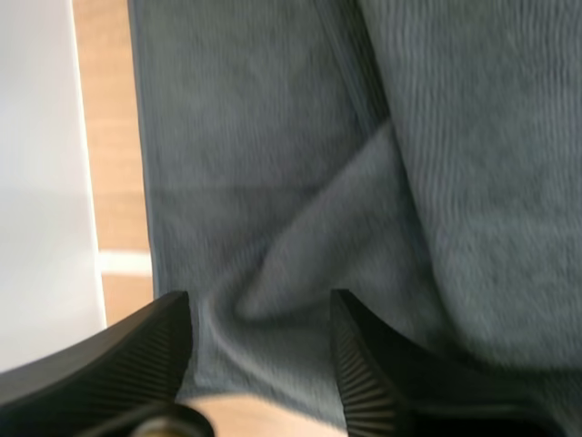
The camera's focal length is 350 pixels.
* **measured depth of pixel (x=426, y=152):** 5 in
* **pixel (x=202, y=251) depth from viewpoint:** 7 in
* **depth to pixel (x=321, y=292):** 6 in
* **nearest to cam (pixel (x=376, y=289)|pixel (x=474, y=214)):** pixel (x=474, y=214)
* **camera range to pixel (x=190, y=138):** 6 in
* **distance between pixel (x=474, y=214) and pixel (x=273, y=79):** 4 in
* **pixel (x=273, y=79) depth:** 6 in
